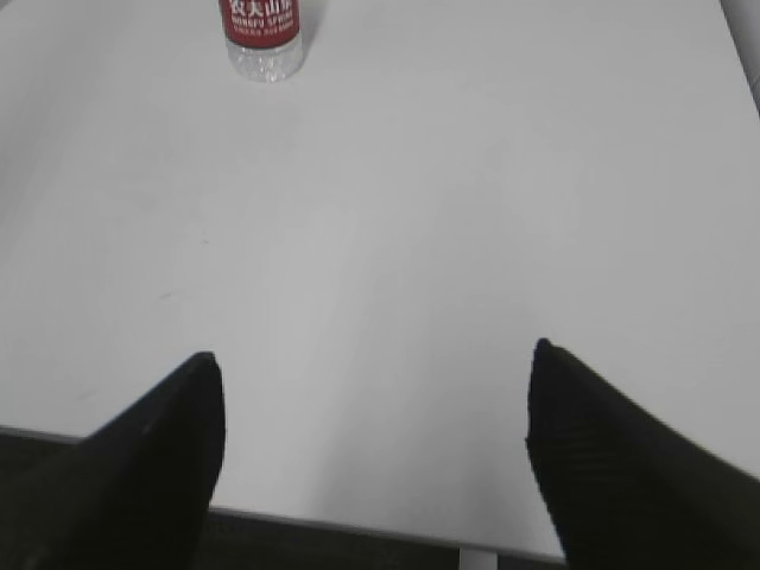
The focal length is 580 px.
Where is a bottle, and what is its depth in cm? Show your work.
Location: (263, 29)
Edge pixels: (227, 43), (300, 36)
Apparent size = √((300 - 227)² + (43 - 36)²) = 73 px
True size ≈ 6.0 cm
Distance from the camera = focal length × true size / apparent size = 580 × 6.0 / 73 = 47.7 cm
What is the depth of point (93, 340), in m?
0.362
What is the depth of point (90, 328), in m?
0.366
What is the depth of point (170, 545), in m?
0.088
